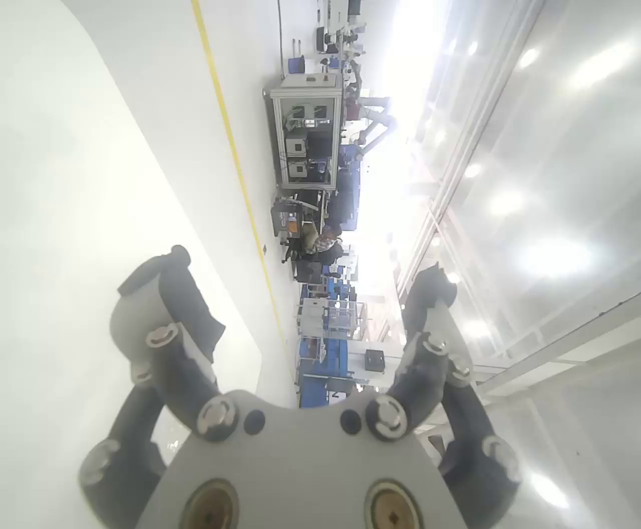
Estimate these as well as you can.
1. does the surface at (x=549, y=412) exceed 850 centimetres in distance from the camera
Nope.
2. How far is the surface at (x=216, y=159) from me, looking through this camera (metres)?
1.743
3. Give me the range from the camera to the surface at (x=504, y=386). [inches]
159.6
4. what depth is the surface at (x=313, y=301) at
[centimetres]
581.3
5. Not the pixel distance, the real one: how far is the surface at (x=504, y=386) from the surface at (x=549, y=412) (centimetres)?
61.2
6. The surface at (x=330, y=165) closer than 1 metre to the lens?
Nope.
